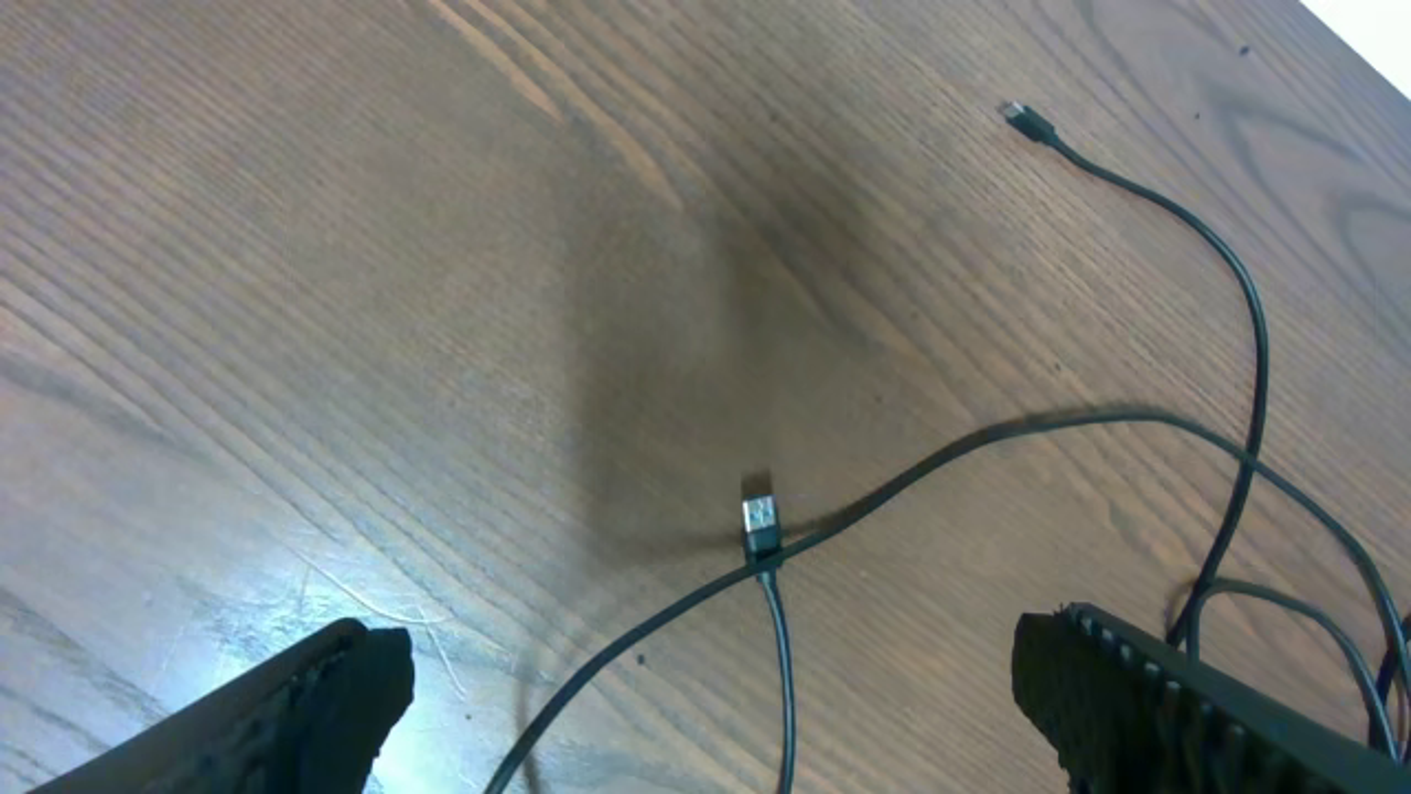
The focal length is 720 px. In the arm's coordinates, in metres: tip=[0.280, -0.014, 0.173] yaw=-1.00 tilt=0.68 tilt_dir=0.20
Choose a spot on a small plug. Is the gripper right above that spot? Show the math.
Small plug: at (1021, 117)
Spot straight below the gripper: (571, 564)
Gap right in the image ≈ 0.210 m
Gap up in the image ≈ 0.214 m
Image right, in the arm's axes = (cos(yaw), sin(yaw)) = (cos(-1.00), sin(-1.00)) = (0.540, -0.841)
Image up, in the arm's axes = (-sin(yaw), cos(yaw)) = (0.841, 0.540)
Move = gap right × image right + gap up × image up = 0.210 × (0.540, -0.841) + 0.214 × (0.841, 0.540) = (0.293, -0.061) m
Goal = tip + move = (0.280, -0.014) + (0.293, -0.061) = (0.573, -0.075) m
Length of the move = √(0.293² + (-0.061)²) = 0.299 m
Lined up (within 0.02 m)? 0.299 ≥ 0.02, so no
